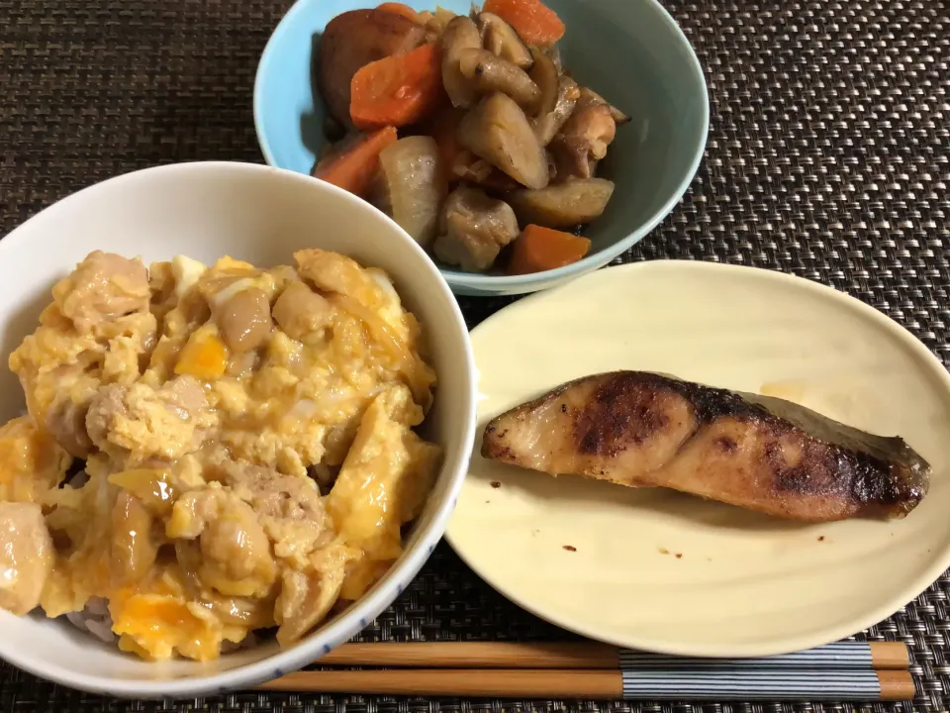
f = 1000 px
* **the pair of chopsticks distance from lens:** 11.5 in
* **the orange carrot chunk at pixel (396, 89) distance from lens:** 13.5 in
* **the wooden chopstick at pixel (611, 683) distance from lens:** 11.5 in
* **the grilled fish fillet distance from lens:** 12.2 in
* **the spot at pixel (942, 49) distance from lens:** 17.0 in
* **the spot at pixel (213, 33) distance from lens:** 16.2 in
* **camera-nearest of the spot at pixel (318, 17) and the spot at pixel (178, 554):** the spot at pixel (178, 554)
